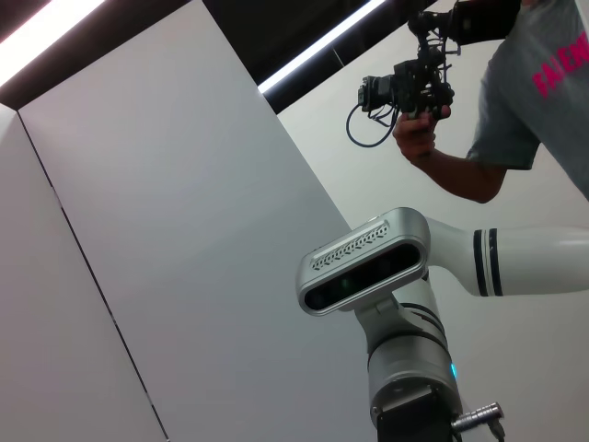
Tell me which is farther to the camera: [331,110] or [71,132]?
[331,110]

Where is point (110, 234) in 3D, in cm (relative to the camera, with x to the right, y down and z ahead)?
(-30.7, 1.9, 97.5)

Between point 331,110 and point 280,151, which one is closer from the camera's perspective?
point 280,151

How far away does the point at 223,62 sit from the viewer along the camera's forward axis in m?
1.000

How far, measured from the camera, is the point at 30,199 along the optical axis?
3.075 ft

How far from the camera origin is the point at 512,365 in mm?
2347

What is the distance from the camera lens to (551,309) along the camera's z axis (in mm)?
2334

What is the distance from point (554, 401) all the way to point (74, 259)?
1.985 meters

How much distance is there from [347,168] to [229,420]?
2403 millimetres

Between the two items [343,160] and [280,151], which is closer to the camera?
[280,151]

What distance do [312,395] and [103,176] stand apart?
1.723 ft

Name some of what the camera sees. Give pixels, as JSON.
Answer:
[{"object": "looping cable", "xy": [410, 78]}, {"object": "dark slotted sensor bar", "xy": [365, 267]}]

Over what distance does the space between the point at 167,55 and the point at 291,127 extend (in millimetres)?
2353

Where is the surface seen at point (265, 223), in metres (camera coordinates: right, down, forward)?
(-0.038, 0.000, 0.916)

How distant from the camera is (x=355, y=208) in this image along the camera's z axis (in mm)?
3060

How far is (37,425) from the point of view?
2.148 ft

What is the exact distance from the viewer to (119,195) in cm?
98.8

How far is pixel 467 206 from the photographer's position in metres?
2.858
